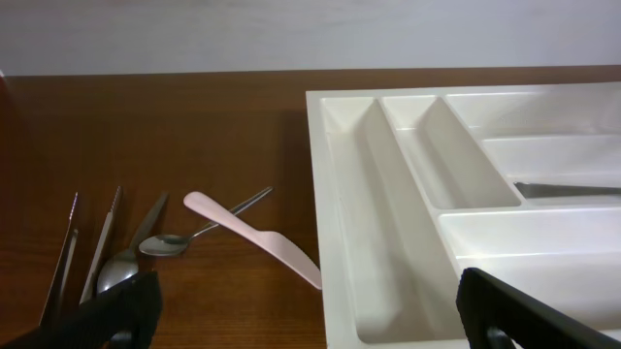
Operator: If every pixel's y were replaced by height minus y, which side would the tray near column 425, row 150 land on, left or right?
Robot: Right.
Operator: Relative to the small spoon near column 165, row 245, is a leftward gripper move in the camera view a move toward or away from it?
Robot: Toward.
